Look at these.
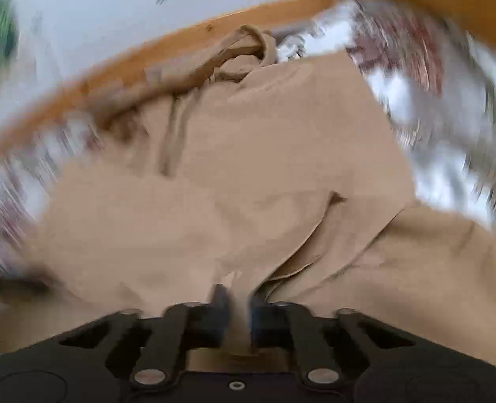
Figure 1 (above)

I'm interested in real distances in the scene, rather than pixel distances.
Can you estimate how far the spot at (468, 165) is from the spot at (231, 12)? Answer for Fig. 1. Best guess: 48.4 cm.
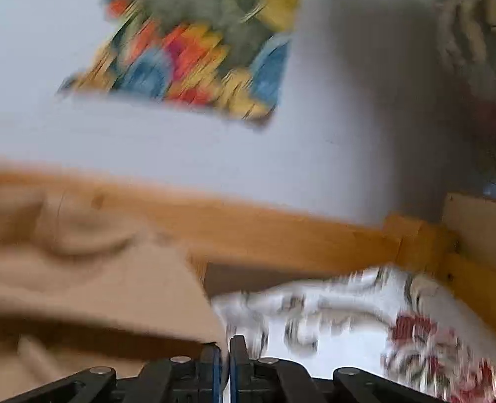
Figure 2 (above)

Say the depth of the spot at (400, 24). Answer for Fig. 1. Maybe 30.8 cm.
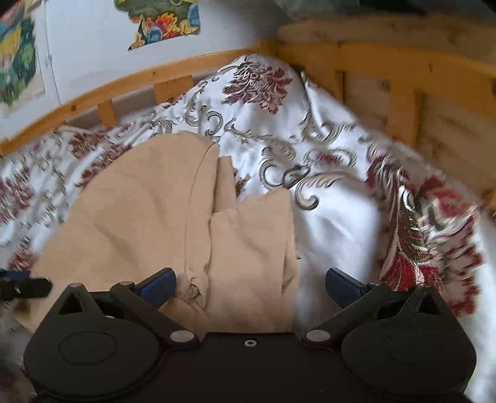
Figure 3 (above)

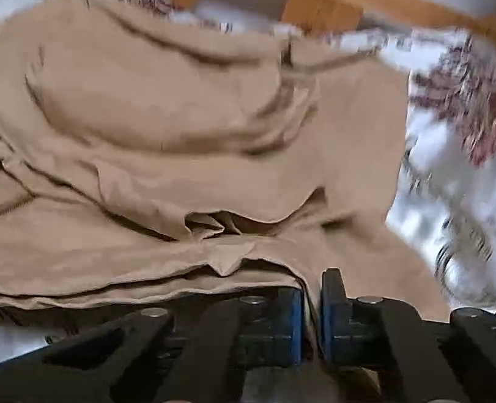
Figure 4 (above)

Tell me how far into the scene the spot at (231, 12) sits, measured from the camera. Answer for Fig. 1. Roughly 47.5 cm.
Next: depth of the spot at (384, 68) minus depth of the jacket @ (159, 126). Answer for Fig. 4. I'd say 11.2 cm.
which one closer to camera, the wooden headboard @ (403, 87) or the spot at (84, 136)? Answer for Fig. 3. The wooden headboard @ (403, 87) is nearer.
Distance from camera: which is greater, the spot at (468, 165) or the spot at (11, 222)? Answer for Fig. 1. It would be the spot at (11, 222).
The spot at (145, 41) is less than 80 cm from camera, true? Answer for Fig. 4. Yes
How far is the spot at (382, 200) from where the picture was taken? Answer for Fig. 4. Approximately 33.3 cm.
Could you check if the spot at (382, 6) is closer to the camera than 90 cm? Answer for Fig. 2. Yes
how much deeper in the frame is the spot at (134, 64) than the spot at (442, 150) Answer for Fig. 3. About 32.4 cm.
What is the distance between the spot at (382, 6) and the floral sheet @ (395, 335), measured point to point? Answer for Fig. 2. They're about 41.3 cm apart.
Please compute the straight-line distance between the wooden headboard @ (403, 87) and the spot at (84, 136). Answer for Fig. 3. My estimate is 79.3 cm.
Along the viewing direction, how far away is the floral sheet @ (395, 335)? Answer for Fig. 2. Estimated at 21.9 cm.
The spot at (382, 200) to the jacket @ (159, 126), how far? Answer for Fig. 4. It comes to 19.2 cm.
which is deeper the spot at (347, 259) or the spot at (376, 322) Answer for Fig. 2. It would be the spot at (347, 259).
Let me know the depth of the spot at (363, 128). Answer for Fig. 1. Depth: 25.0 cm.
